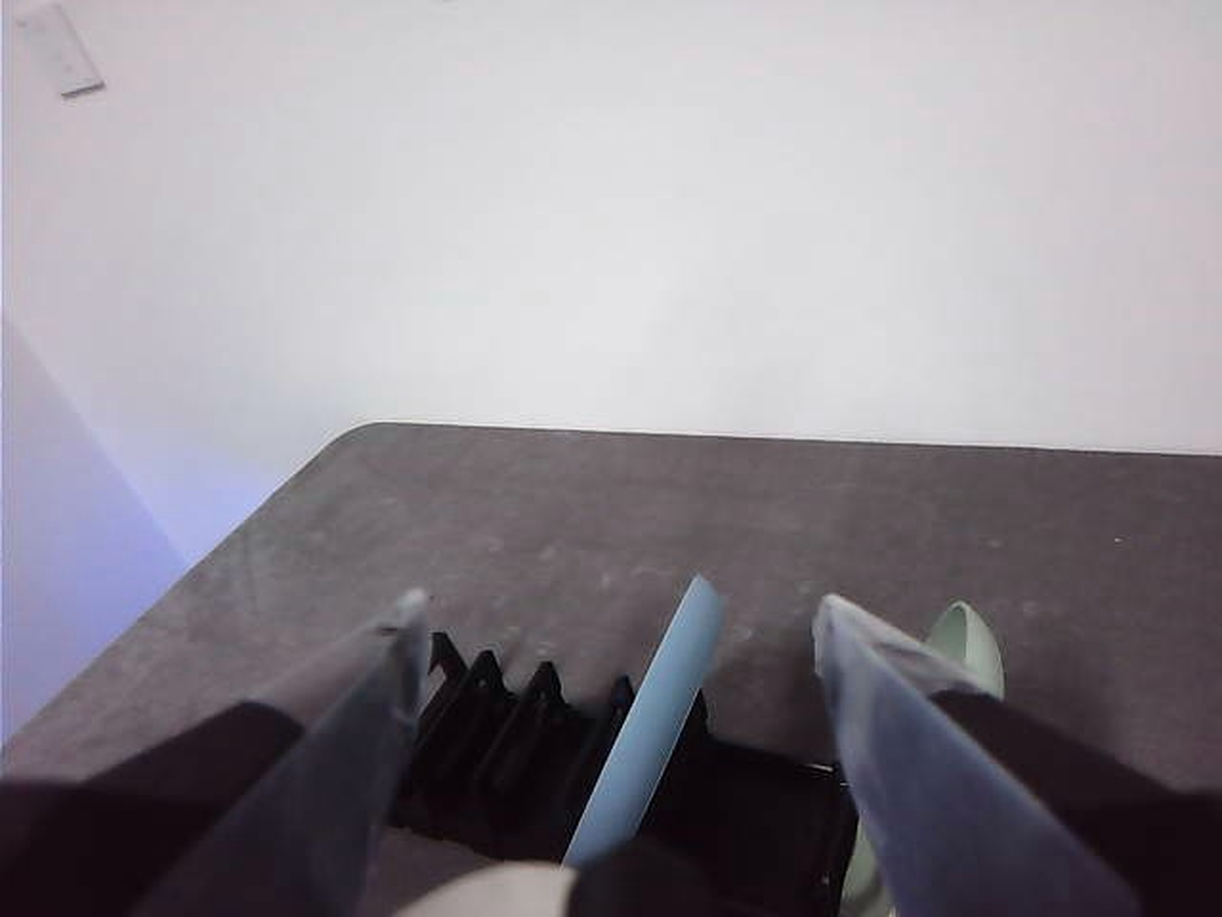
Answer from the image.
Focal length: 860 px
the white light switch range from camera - 36.4 inches
